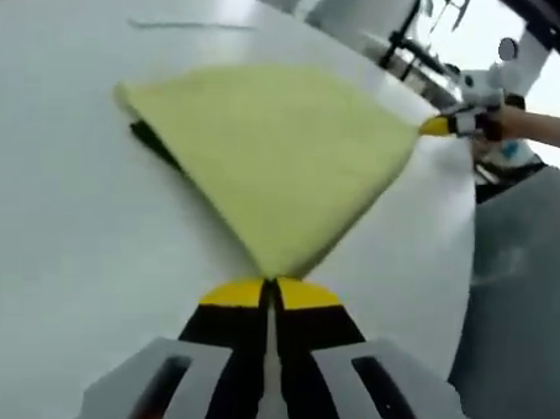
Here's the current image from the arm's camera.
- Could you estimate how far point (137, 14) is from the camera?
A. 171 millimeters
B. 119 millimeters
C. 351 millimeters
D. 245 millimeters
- C.
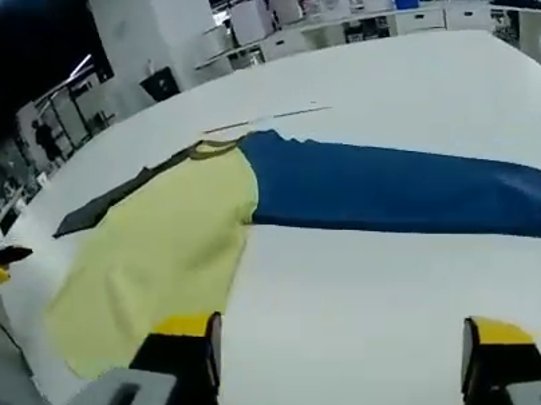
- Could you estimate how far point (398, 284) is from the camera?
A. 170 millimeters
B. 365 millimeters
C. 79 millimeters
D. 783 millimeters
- A.
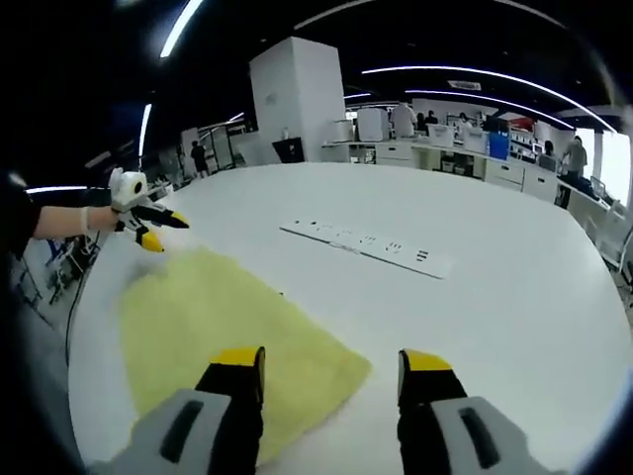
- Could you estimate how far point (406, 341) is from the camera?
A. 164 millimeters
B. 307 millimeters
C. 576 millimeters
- A.
